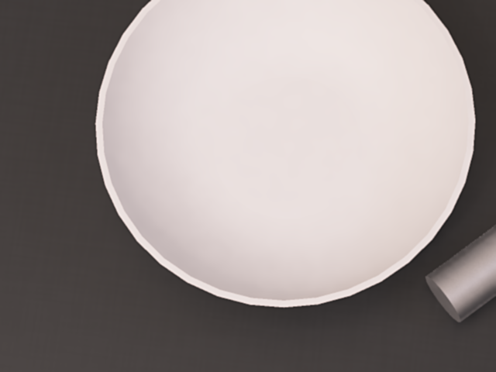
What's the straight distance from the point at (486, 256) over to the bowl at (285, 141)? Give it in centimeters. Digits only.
11.6
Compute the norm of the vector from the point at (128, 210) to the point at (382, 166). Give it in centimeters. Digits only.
12.8
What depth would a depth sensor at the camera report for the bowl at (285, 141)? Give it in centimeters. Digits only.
104.8
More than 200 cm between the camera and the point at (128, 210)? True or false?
false
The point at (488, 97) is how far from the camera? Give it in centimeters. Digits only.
105.3
